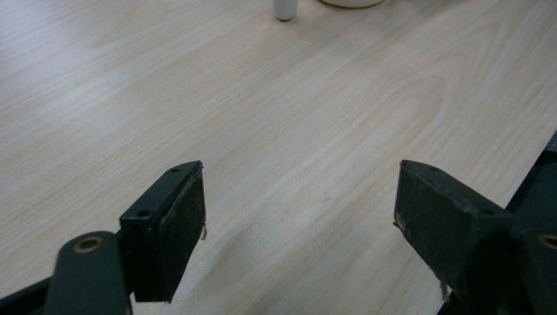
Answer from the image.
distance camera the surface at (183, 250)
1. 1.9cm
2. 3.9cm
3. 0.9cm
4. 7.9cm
4. 7.9cm
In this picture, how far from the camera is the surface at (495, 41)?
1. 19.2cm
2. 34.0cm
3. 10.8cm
1. 19.2cm
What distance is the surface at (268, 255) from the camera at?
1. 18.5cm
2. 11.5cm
2. 11.5cm
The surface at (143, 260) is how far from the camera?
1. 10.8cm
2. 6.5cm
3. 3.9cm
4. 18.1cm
2. 6.5cm
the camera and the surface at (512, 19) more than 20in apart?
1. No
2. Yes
1. No
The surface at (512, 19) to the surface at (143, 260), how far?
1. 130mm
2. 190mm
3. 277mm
3. 277mm
